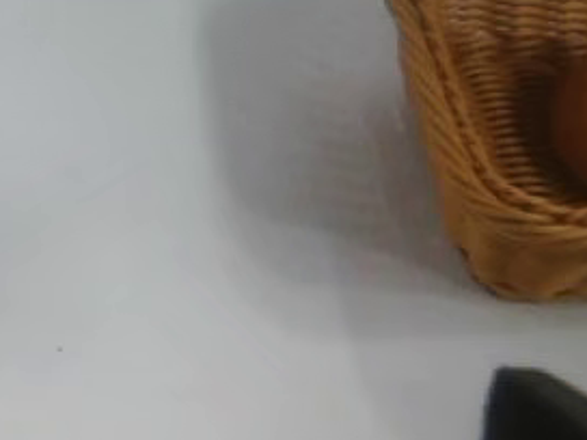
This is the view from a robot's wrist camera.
> How far back from the lens is the basket at (458,143)?
a) 57.8 centimeters
b) 38.9 centimeters
c) 26.2 centimeters
d) 17.6 centimeters
b
> More than 100 centimeters between the camera and the surface at (553,292)?
a) Yes
b) No
b
> what is distance of the surface at (42,171) to the camera
a) 95.9 centimeters
b) 47.3 centimeters
b
> Which one is more in the foreground, the surface at (585,5) or the surface at (424,324)?
a) the surface at (424,324)
b) the surface at (585,5)
a
> I'd like the distance from the camera to the surface at (434,389).
a) 42.4 centimeters
b) 84.4 centimeters
a
